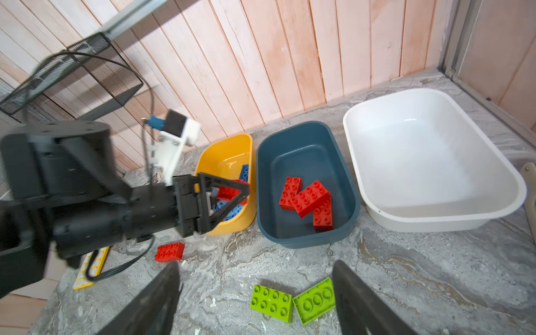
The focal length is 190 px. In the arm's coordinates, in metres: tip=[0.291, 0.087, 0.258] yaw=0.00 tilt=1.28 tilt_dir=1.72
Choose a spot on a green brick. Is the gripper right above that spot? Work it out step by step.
Green brick: at (315, 301)
Going straight down, the gripper lands at: (331, 326)
Offset right in the image ≈ -0.013 m
Offset up in the image ≈ 0.026 m
Image right, in the arm's axes = (cos(yaw), sin(yaw)) = (cos(0.00), sin(0.00)) = (1.000, 0.000)
Image up, in the arm's axes = (-sin(yaw), cos(yaw)) = (0.000, 1.000)
Move = offset right × image right + offset up × image up = -0.013 × (1.000, 0.000) + 0.026 × (0.000, 1.000) = (-0.013, 0.026) m
Target = tip + move = (0.291, 0.087) + (-0.013, 0.026) = (0.278, 0.113) m
Length of the move = √((-0.013)² + 0.026²) = 0.029 m
Lined up (within 0.02 m)? 0.029 ≥ 0.02, so no
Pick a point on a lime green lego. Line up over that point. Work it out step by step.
Lime green lego: at (270, 301)
Going straight down, the gripper lands at: (331, 326)
Offset right in the image ≈ -0.077 m
Offset up in the image ≈ 0.030 m
Image right, in the arm's axes = (cos(yaw), sin(yaw)) = (cos(0.00), sin(0.00)) = (1.000, 0.000)
Image up, in the arm's axes = (-sin(yaw), cos(yaw)) = (0.000, 1.000)
Move = offset right × image right + offset up × image up = -0.077 × (1.000, 0.000) + 0.030 × (0.000, 1.000) = (-0.077, 0.030) m
Target = tip + move = (0.291, 0.087) + (-0.077, 0.030) = (0.214, 0.117) m
Length of the move = √((-0.077)² + 0.030²) = 0.083 m
Lined up already (within 0.02 m)? 0.083 ≥ 0.02, so no
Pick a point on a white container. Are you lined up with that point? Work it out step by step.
White container: at (438, 180)
Going straight down, the gripper lands at: (331, 326)
Offset right in the image ≈ 0.215 m
Offset up in the image ≈ 0.160 m
Image right, in the arm's axes = (cos(yaw), sin(yaw)) = (cos(0.00), sin(0.00)) = (1.000, 0.000)
Image up, in the arm's axes = (-sin(yaw), cos(yaw)) = (0.000, 1.000)
Move = offset right × image right + offset up × image up = 0.215 × (1.000, 0.000) + 0.160 × (0.000, 1.000) = (0.215, 0.160) m
Target = tip + move = (0.291, 0.087) + (0.215, 0.160) = (0.506, 0.247) m
Length of the move = √(0.215² + 0.160²) = 0.268 m
Lined up (within 0.02 m)? 0.268 ≥ 0.02, so no
